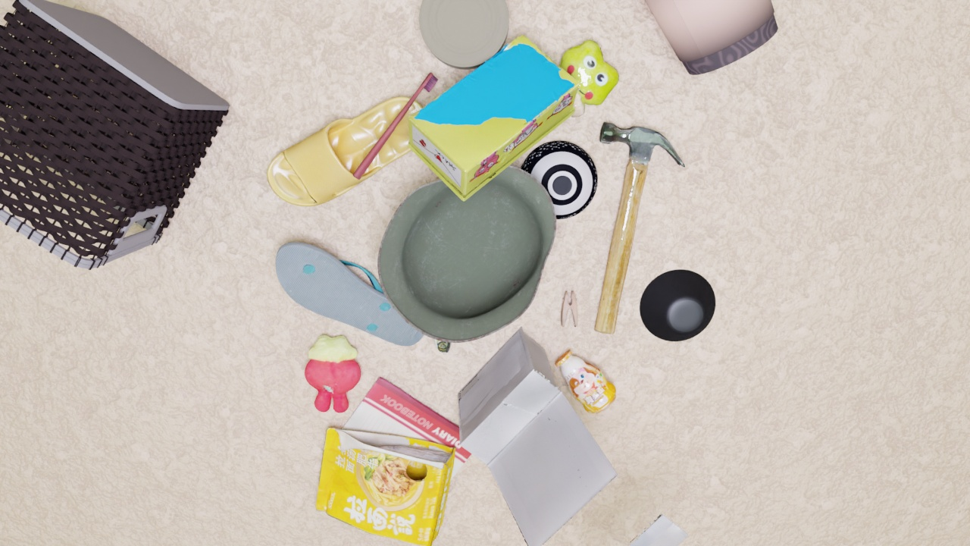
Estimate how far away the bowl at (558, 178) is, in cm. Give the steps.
Edges: (540, 144), (585, 208)
True span across the view ≈ 11.7 cm
Apparent span = sqrt((585 - 540)^2 + (208 - 144)^2) = 78 px
Focal length ≈ 700 px
Distance = focal length * true span / apparent span = 700 * 11.7 / 78 = 105.0 cm
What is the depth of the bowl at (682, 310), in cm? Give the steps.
Edges: (639, 305), (715, 305)
True span across the view ≈ 12.1 cm
Apparent span = 715 - 639 = 76 px
Distance = focal length * true span / apparent span = 700 * 12.1 / 76 = 111.4 cm
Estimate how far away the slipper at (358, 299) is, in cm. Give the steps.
Edges: (275, 264), (423, 335)
True span across the view ≈ 26.3 cm
Apparent span = sqrt((423 - 275)^2 + (335 - 264)^2) = 164 px
Distance = focal length * true span / apparent span = 700 * 26.3 / 164 = 112.3 cm
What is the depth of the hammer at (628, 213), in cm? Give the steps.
Edges: (613, 123), (609, 333)
True span across the view ≈ 33.0 cm
Apparent span = sqrt((613 - 609)^2 + (333 - 123)^2) = 210 px
Distance = focal length * true span / apparent span = 700 * 33.0 / 210 = 110.0 cm
